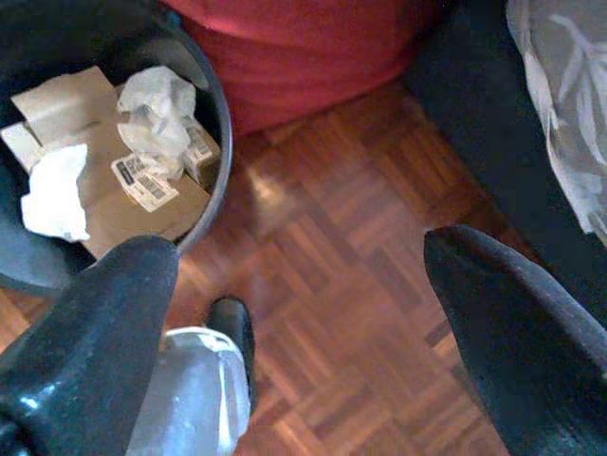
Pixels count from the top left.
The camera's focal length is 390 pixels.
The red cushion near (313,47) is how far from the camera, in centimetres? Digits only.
44.3

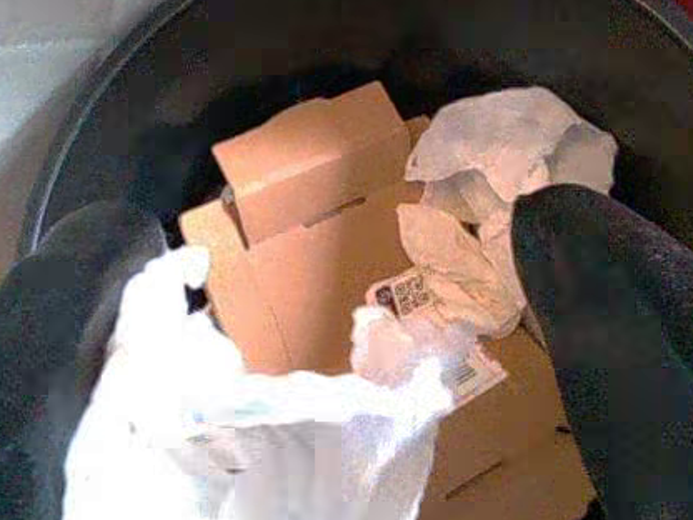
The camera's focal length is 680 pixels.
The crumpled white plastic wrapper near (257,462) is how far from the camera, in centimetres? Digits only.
7.9

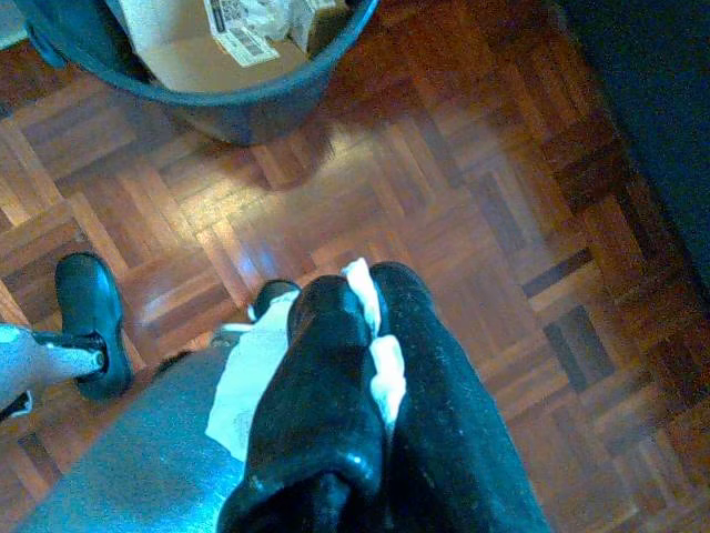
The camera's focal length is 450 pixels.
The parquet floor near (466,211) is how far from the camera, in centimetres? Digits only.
65.1

